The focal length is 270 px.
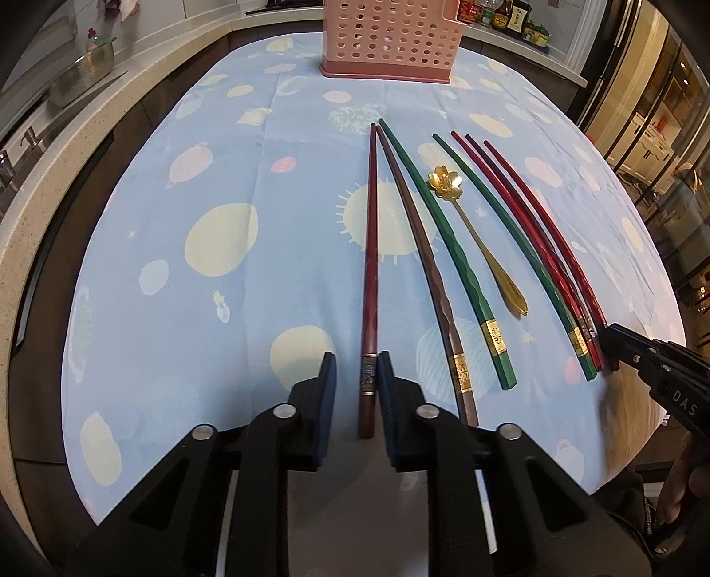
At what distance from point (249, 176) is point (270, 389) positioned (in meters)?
0.15

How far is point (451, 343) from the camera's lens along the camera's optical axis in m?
0.13

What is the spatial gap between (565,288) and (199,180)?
11.13 inches

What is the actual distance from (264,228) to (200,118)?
0.20 meters

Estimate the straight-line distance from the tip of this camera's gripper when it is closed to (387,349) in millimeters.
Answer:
16

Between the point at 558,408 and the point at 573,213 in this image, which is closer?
the point at 558,408

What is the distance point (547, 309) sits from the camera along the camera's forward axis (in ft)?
0.48

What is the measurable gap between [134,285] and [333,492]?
0.17 m

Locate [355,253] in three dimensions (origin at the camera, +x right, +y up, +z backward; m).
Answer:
(0.000, 0.020, -0.154)

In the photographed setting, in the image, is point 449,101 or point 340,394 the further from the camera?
point 449,101

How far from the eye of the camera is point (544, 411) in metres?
0.12

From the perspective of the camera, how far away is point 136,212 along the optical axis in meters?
0.16

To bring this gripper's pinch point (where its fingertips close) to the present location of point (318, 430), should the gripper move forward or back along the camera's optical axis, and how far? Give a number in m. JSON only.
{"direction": "back", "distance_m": 0.059}

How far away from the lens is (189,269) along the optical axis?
5.58 inches

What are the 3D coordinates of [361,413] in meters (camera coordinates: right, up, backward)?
(0.003, -0.057, -0.116)

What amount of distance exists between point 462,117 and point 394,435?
1.010ft

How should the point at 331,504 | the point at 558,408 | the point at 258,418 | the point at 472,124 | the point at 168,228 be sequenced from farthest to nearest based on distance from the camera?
1. the point at 472,124
2. the point at 168,228
3. the point at 558,408
4. the point at 331,504
5. the point at 258,418

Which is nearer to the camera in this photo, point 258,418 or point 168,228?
point 258,418

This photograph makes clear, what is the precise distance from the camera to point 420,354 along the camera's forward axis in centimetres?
13.1

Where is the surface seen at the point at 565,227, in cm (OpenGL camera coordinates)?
(18.4, 5.4, -18.4)

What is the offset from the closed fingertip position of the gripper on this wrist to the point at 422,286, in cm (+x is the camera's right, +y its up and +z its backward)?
(3.7, 3.6, -1.7)

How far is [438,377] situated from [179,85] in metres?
0.63

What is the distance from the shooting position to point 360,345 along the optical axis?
13.1 centimetres

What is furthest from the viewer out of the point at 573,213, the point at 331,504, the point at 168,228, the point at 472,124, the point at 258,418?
the point at 472,124

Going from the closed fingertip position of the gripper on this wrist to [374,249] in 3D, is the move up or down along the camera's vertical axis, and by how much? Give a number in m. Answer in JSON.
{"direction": "up", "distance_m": 0.057}

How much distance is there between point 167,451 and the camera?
0.316 feet

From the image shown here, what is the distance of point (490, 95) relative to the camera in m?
0.30
